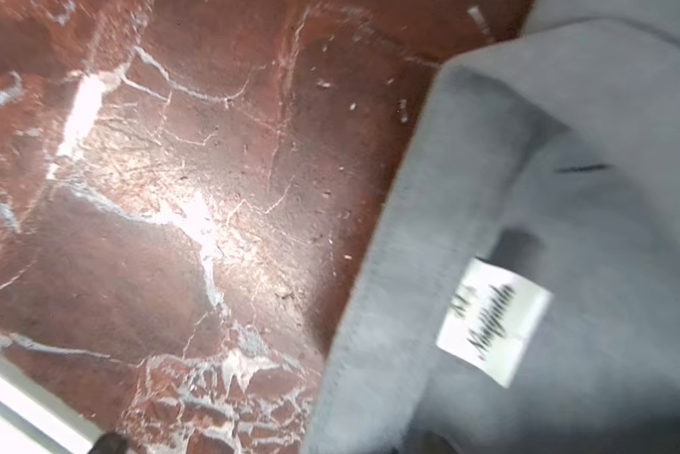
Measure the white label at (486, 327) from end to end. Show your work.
Real size ≈ 3.2 cm
Endpoints: (470, 363), (514, 272)
Size in pixels = sqrt((514 - 470)^2 + (363 - 272)^2) = 101 px
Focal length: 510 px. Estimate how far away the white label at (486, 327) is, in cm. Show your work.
Depth = focal length * real size / size in pixels = 510 * 3.2 / 101 = 16.2 cm
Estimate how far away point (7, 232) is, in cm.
21.5
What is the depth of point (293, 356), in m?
0.216
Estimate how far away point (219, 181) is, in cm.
20.1
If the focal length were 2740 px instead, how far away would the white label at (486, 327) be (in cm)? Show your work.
Depth = focal length * real size / size in pixels = 2740 * 3.2 / 101 = 86.8 cm
